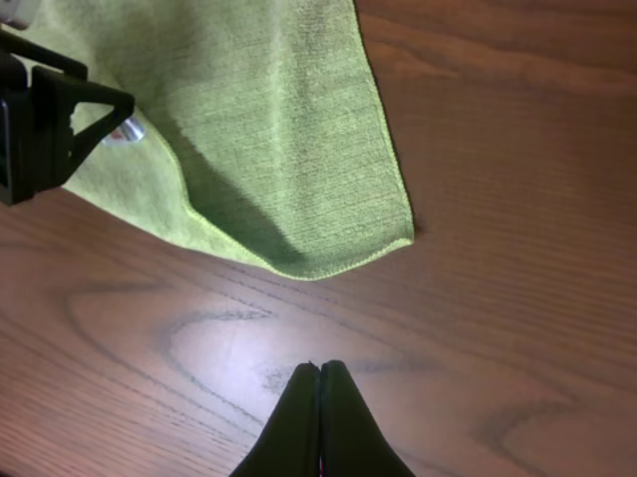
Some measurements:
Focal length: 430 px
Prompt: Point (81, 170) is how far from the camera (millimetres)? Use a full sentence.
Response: Point (81, 170) appears at a camera distance of 333 mm.

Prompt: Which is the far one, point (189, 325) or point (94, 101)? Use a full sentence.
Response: Given point (189, 325) and point (94, 101), the farther one from the lens is point (189, 325).

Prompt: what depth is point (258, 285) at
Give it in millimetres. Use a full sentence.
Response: The estimated depth of point (258, 285) from the camera is 303 mm.

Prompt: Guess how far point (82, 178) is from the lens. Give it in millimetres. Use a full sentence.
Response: Point (82, 178) lies at roughly 334 mm from the camera.

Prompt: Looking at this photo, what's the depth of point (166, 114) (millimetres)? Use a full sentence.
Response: Point (166, 114) appears at a camera distance of 315 mm.

